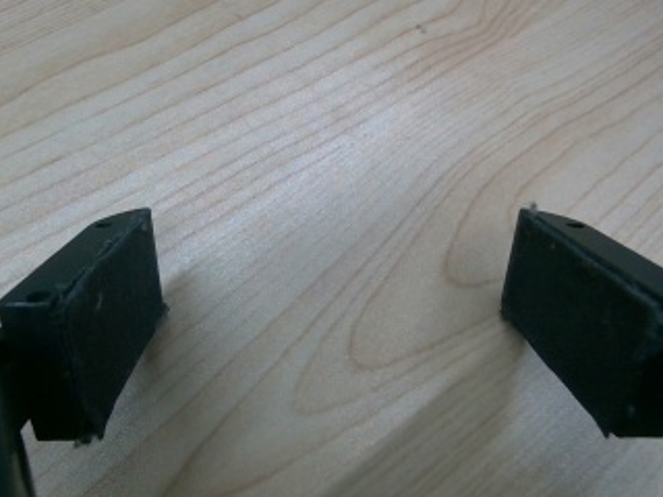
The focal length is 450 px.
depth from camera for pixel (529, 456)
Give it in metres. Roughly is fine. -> 0.09 metres
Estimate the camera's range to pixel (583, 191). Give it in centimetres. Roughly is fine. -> 12 centimetres
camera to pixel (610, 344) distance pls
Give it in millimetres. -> 69 millimetres
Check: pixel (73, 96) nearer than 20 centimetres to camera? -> yes
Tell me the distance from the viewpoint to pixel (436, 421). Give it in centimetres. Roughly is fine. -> 9 centimetres
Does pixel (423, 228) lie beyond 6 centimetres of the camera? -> yes
